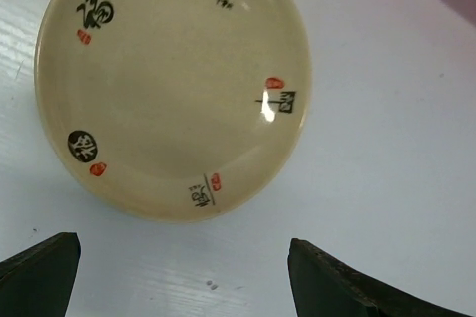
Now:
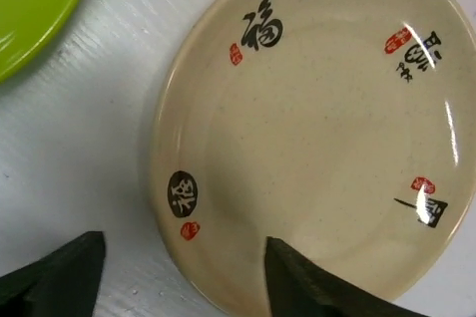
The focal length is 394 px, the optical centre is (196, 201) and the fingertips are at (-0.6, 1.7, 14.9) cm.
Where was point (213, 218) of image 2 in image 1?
[115, 155]
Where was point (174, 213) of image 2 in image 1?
[80, 161]
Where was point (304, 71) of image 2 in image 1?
[142, 29]
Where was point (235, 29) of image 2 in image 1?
[74, 20]
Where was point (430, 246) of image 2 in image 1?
[292, 127]
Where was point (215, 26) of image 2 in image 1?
[55, 24]
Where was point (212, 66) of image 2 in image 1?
[69, 51]
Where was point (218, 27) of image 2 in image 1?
[58, 24]
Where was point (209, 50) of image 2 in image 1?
[61, 41]
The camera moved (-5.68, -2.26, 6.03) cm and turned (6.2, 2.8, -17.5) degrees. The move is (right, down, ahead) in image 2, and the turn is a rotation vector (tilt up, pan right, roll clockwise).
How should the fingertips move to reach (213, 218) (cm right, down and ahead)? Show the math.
In image 1: (115, 155)
Lens distortion: small
Without the rotation = (115, 155) rotated by (-6.2, -2.8, 17.5) degrees = (107, 172)
Shift in x = 107 - 213 = -106 px
Pixels from centre = 107 - 196 = -89 px
Depth = (focal length × move right - pixels from centre × move ahead) / shift = (394 × (-5.68) - (-89) × 6.03) / (-106) = (-2237.92 - (-536.67)) / (-106) = -1701.25 / (-106) = 16.0 cm
Right of the camera = (x - centre x) × depth / focal length = (213 - 196) × 16.0 / 394 = 0.7 cm
Down from the camera = (y - centre y) × depth / focal length = (218 - 201) × 16.0 / 394 = 0.7 cm
From the fingertips = (right, down, depth) - fingertips = (0.7, 0.7, 16.0) - (-0.6, 1.7, 14.9) = (1.3, -1.0, 1.1) cm
Between the fingers? maybe
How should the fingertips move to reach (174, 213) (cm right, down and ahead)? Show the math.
In image 1: (80, 161)
Lens distortion: small
Without the rotation = (80, 161) rotated by (-6.2, -2.8, 17.5) degrees = (71, 167)
Shift in x = 71 - 174 = -103 px
Pixels from centre = 71 - 196 = -125 px
Depth = (focal length × move right - pixels from centre × move ahead) / shift = (394 × (-5.68) - (-125) × 6.03) / (-103) = (-2237.92 - (-753.75)) / (-103) = -1484.17 / (-103) = 14.4 cm
Right of the camera = (x - centre x) × depth / focal length = (174 - 196) × 14.4 / 394 = -0.8 cm
Down from the camera = (y - centre y) × depth / focal length = (213 - 201) × 14.4 / 394 = 0.4 cm
From the fingertips = (right, down, depth) - fingertips = (-0.8, 0.4, 14.4) - (-0.6, 1.7, 14.9) = (-0.2, -1.3, -0.5) cm
Between the fingers? maybe
